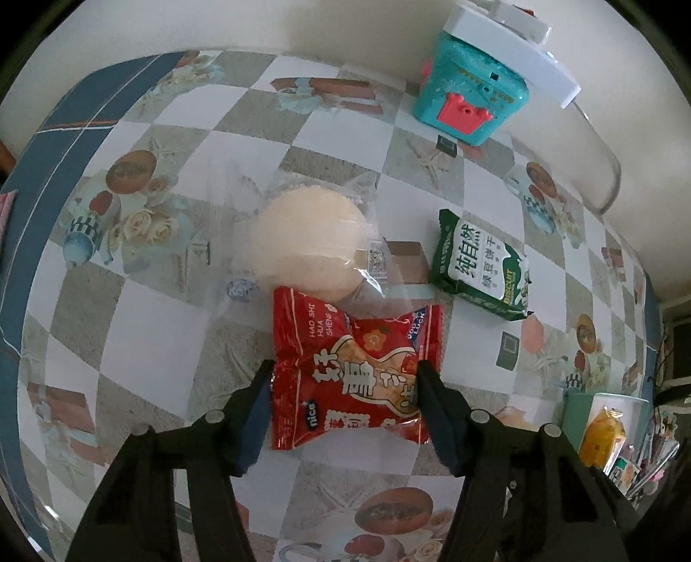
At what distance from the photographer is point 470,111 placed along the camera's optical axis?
158 millimetres

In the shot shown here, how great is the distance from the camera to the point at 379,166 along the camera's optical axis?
0.169m

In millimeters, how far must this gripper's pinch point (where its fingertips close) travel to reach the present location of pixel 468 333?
83

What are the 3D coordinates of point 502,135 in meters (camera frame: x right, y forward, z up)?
(0.176, 0.216, 0.180)

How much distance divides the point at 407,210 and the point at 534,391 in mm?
167

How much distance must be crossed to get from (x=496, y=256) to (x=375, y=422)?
0.118 m

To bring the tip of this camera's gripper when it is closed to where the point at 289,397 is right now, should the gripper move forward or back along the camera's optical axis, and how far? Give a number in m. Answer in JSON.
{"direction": "back", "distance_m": 0.028}

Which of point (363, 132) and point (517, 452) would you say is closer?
point (517, 452)

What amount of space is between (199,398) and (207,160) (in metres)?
0.150

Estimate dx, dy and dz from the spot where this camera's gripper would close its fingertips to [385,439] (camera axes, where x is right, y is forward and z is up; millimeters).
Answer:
(23, 1, -44)

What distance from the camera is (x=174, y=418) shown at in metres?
0.112

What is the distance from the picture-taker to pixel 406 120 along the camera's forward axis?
0.188 meters

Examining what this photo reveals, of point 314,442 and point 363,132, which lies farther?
point 363,132

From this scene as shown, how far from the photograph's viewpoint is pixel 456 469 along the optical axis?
6.3 centimetres

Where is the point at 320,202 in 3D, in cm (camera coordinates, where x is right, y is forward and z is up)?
(-1.0, 10.8, 4.0)

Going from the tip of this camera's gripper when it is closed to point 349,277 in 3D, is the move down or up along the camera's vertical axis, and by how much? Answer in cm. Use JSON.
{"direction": "up", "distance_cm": 4.3}

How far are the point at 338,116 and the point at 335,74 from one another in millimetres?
72

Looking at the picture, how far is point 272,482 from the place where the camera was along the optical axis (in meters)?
0.115

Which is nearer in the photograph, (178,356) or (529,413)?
(178,356)

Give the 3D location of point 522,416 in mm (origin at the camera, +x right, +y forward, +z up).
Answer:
(133, 150, -89)

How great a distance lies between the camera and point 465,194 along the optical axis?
0.180 meters

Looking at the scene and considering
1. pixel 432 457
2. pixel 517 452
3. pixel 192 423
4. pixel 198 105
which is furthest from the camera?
pixel 198 105

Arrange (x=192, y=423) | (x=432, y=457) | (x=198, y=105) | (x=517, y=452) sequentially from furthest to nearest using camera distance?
(x=198, y=105), (x=432, y=457), (x=192, y=423), (x=517, y=452)

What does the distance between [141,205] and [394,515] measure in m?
0.256

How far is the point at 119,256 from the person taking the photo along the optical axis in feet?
0.398

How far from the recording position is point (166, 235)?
131 millimetres

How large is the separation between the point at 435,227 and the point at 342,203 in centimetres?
8.2
